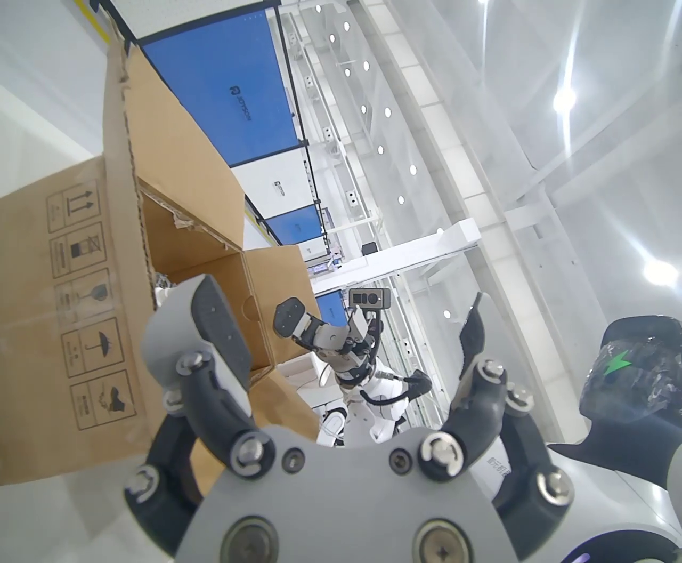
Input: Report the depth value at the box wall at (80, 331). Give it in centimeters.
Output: 17.5 centimeters
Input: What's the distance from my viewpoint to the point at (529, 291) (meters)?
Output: 4.391 meters
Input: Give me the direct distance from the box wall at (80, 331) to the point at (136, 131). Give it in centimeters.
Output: 18.1 centimeters
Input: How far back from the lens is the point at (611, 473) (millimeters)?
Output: 307 millimeters
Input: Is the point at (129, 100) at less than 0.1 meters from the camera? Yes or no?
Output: no
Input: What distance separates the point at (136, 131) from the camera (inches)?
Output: 8.8 inches
